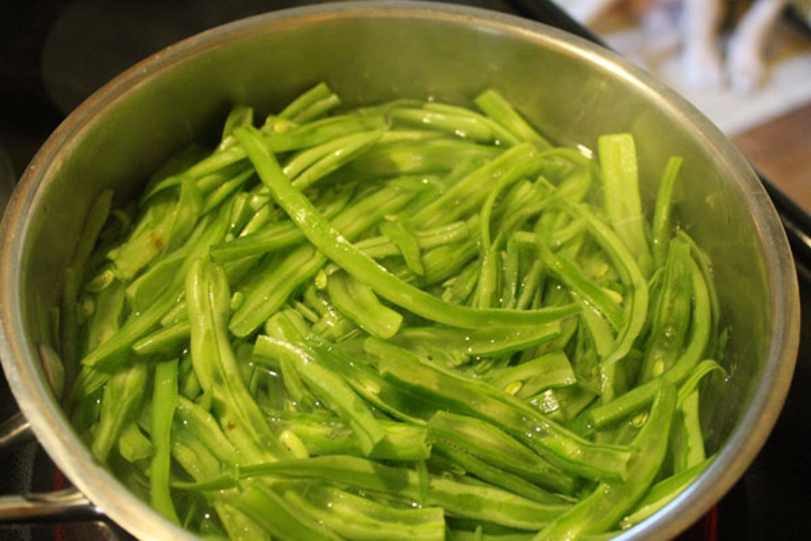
How much distance separates the camera from the green bean seen at <368, 264>, in mm? about 283 millimetres
